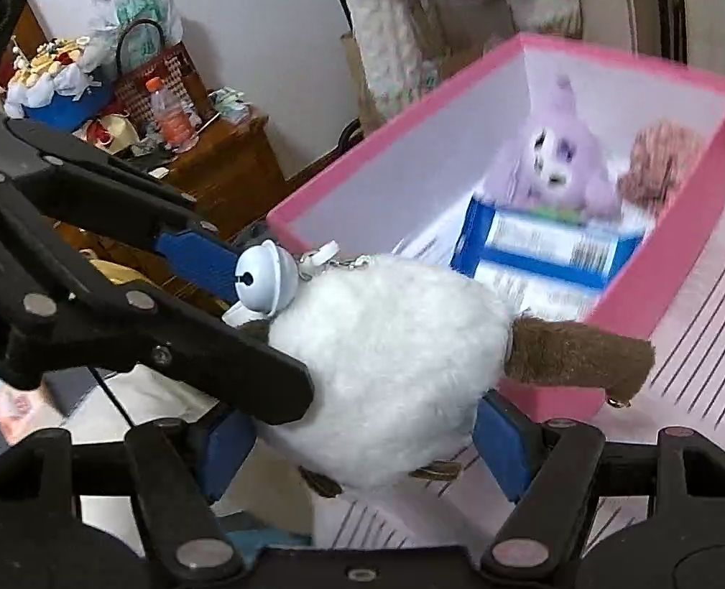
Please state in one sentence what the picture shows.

A black gripper with blue pads holds a fluffy white plush item with brown parts beside an open pink-edged box.

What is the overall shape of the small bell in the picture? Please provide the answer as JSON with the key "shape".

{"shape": "round"}

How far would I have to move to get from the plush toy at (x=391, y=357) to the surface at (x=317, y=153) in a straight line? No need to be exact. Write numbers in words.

One thousand six hundred thirty-one millimetres

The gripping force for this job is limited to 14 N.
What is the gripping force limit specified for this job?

The gripping force limit is 14 N.

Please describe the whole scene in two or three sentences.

In the foreground, a black gripper grasps a fluffy white plush item with brown parts and a pale bell. Behind it, an open box with pink edges contains a purple plush toy, a blue and white package and a pinkish textured item. A wooden cabinet in the background holds a bottle, a woven basket and other assorted objects.

